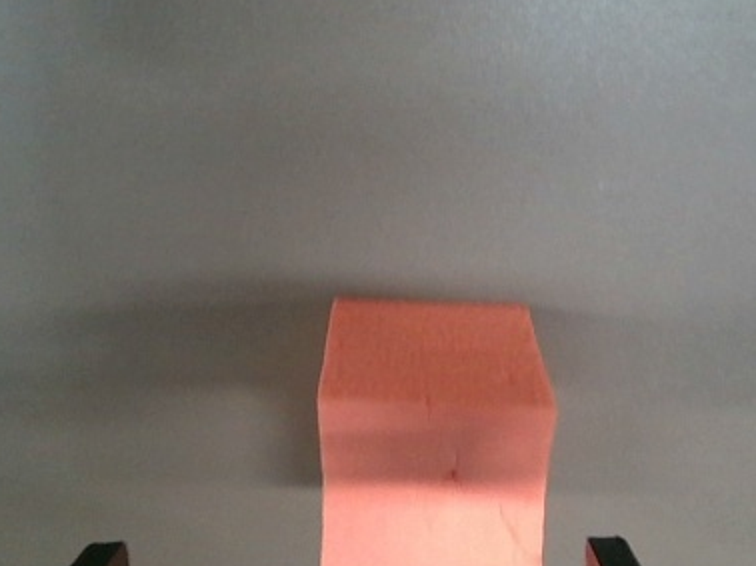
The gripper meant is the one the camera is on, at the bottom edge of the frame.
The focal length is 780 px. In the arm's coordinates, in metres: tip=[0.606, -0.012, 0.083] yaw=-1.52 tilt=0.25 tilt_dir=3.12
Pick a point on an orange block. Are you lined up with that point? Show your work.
Orange block: pixel (433, 451)
Where the gripper would land: (368, 471)
Offset right in the picture ≈ 0.016 m
Offset up in the picture ≈ 0.006 m
Picture right, in the arm's axes = (cos(yaw), sin(yaw)) = (cos(-1.52), sin(-1.52)) = (0.051, -0.999)
Picture up, in the arm's axes = (-sin(yaw), cos(yaw)) = (0.999, 0.051)
Move = offset right × picture right + offset up × picture up = 0.016 × (0.051, -0.999) + 0.006 × (0.999, 0.051) = (0.007, -0.016) m
New position = tip + move = (0.606, -0.012) + (0.007, -0.016) = (0.613, -0.028) m
Distance to move = √(0.007² + (-0.016)²) = 0.017 m
Lined up (within 0.02 m)? 0.017 < 0.02, so yes
